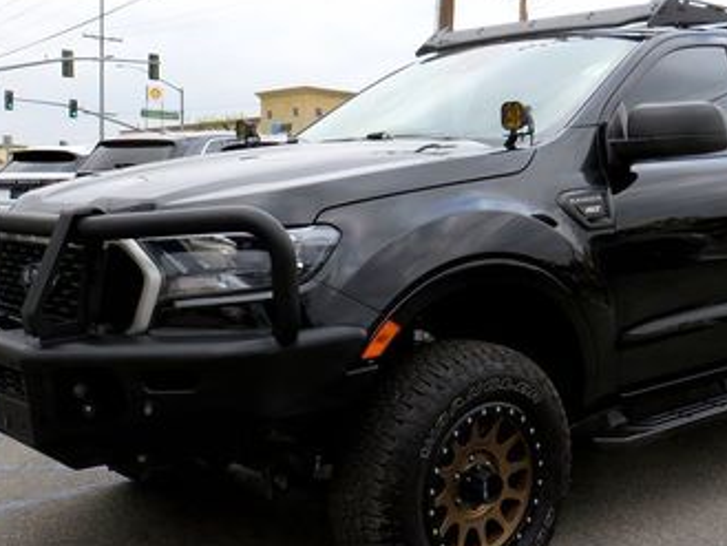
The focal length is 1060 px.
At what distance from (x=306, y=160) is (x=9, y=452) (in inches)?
97.3

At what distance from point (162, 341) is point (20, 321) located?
0.56 m

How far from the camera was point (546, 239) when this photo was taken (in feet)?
10.6

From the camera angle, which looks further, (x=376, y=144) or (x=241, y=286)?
(x=376, y=144)

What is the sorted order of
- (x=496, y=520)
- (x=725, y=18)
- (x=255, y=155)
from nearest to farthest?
(x=496, y=520)
(x=255, y=155)
(x=725, y=18)

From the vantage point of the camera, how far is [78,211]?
2.84 metres

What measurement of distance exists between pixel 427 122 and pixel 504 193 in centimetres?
88

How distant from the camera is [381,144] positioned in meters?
3.69

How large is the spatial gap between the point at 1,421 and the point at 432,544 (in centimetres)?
123

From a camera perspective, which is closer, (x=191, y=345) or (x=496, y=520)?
(x=191, y=345)

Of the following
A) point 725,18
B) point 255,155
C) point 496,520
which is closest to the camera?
point 496,520

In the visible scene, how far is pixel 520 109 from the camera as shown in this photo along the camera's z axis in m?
3.34

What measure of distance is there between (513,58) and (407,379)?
5.77 feet

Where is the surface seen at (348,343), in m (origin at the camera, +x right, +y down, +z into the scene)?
(-0.04, 0.19, 2.78)

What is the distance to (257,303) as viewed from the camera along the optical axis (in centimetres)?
279

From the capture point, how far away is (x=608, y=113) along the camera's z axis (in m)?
3.60

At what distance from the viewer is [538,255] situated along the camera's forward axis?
10.5 ft

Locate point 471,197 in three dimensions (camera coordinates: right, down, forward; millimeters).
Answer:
(323, -223, 3137)

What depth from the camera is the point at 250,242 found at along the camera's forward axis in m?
2.82

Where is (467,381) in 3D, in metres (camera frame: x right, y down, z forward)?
(0.29, 0.30, 2.96)

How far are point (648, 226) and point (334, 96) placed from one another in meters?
57.6

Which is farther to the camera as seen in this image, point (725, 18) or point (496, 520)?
point (725, 18)

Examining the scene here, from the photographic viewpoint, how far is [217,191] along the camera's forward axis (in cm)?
299
